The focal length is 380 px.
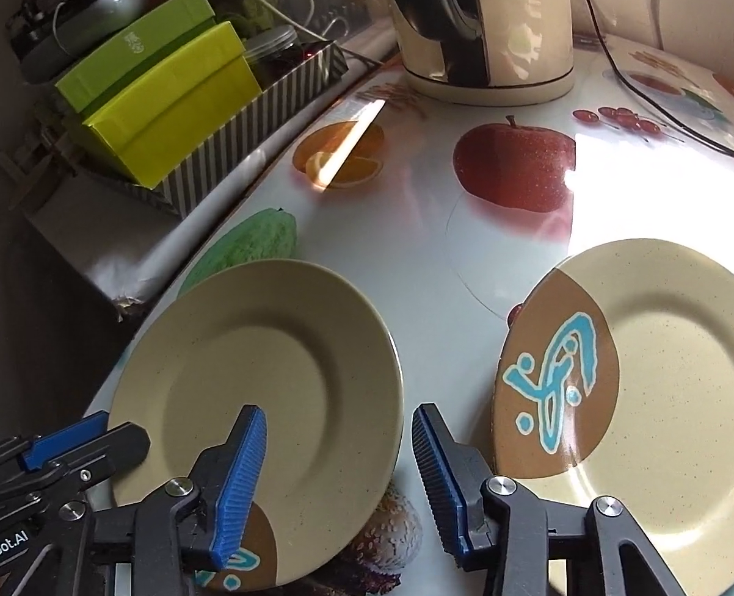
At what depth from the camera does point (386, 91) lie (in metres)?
0.275

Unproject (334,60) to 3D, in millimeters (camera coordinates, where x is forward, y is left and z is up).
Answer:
(307, 26, 228)

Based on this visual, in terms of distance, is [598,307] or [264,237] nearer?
[598,307]

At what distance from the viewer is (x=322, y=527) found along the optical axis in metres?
0.108

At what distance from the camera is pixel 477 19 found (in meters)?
0.177

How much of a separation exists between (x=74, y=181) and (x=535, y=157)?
632 mm

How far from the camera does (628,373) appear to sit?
11.4cm

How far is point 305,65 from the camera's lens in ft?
0.928

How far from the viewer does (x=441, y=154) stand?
8.38 inches

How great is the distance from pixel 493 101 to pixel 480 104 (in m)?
0.010

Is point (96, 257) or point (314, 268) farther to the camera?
point (96, 257)

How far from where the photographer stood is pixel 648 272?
0.125 meters

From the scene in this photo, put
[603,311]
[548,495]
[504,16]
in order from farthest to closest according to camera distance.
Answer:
[504,16]
[603,311]
[548,495]

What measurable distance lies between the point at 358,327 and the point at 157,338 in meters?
0.111

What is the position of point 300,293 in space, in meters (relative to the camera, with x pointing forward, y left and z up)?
(0.163, 0.029, 0.002)

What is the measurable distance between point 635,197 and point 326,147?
0.200 m

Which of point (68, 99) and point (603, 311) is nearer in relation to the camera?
point (603, 311)

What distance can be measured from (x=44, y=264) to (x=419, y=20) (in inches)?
37.39

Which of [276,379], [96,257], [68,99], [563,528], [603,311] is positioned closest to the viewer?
[563,528]

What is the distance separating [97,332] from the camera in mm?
785

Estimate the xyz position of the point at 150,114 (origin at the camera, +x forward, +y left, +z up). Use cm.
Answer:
(23.3, 16.5, 14.7)

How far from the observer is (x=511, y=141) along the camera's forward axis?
205mm

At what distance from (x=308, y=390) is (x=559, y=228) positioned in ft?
0.456
